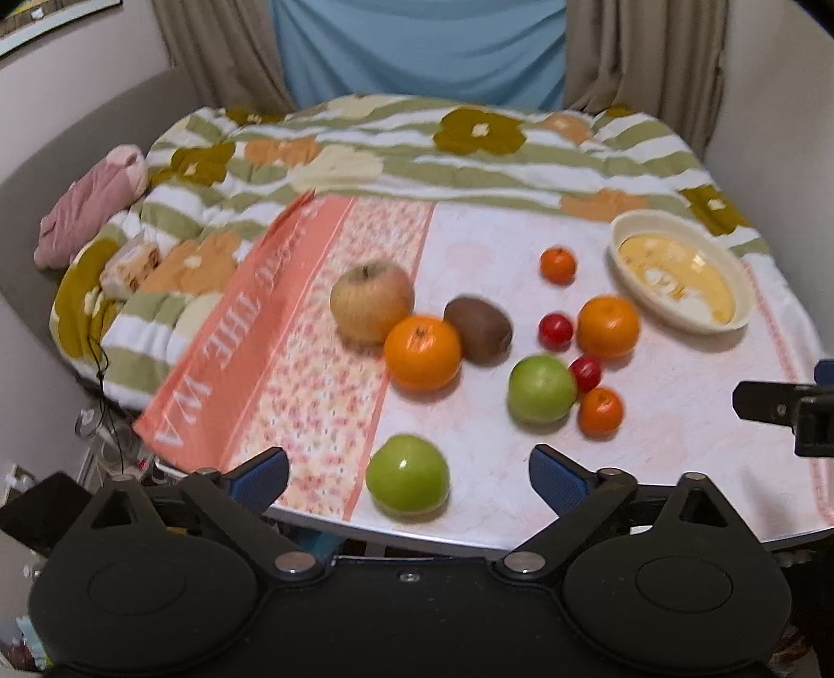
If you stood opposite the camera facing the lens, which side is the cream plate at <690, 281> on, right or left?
left
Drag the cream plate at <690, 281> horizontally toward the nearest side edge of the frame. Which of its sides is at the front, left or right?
right
